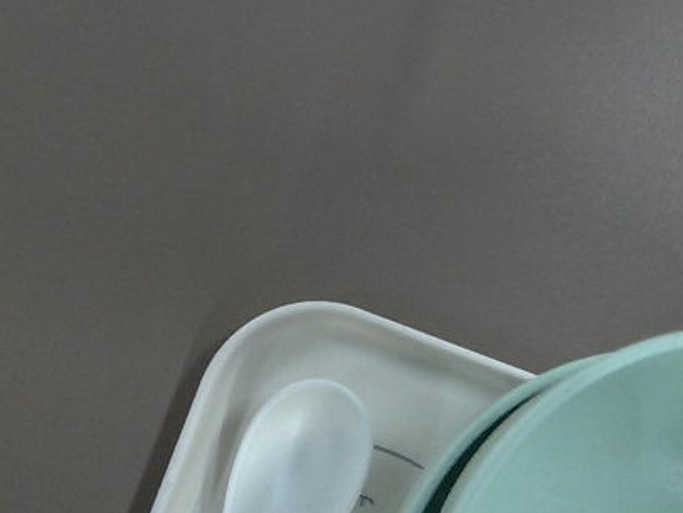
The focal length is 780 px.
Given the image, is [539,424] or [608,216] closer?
[539,424]

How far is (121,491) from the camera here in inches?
9.05

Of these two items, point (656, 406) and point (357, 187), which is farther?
point (357, 187)

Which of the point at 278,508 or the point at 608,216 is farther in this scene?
the point at 608,216

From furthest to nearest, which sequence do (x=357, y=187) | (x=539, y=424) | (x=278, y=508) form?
1. (x=357, y=187)
2. (x=278, y=508)
3. (x=539, y=424)

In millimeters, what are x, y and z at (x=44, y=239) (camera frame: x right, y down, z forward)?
(-87, -5, 233)

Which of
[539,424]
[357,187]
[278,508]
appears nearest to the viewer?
[539,424]

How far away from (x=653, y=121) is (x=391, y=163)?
87 millimetres

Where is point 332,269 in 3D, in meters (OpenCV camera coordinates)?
(-0.003, 0.004, 0.239)

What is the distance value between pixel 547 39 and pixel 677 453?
0.133 m

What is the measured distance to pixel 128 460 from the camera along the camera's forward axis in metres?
0.231

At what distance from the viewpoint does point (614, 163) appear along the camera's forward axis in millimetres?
249

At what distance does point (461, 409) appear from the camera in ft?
0.775

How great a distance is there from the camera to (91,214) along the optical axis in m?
0.234

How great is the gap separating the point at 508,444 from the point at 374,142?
0.104 meters

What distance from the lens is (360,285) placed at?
239mm

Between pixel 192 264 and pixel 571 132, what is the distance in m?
0.126

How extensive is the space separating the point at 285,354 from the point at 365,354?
2.4cm

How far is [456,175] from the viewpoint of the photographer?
244 millimetres

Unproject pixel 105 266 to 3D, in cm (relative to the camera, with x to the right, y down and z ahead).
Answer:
(-7.0, 0.3, 23.4)

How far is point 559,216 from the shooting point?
246 millimetres

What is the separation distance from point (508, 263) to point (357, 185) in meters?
0.053

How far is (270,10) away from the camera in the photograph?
243 mm
